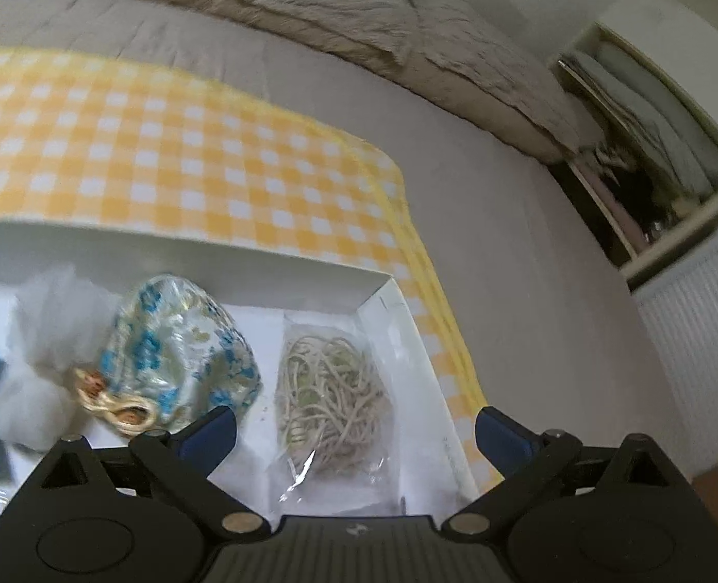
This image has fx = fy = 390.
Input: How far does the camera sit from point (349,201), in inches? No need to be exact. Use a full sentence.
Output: Relative to the camera, point (349,201) sits at a depth of 15 in.
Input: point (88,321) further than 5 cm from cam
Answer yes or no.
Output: yes
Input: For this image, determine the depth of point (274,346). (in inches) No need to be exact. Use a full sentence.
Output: Along the camera's viewing axis, point (274,346) is 9 in out.
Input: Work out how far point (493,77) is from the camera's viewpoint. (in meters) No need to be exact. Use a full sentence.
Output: Measured from the camera, point (493,77) is 0.84 m away.
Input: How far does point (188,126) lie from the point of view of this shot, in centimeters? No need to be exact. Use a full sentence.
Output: Point (188,126) sits 30 cm from the camera.
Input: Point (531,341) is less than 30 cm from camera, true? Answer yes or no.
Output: no
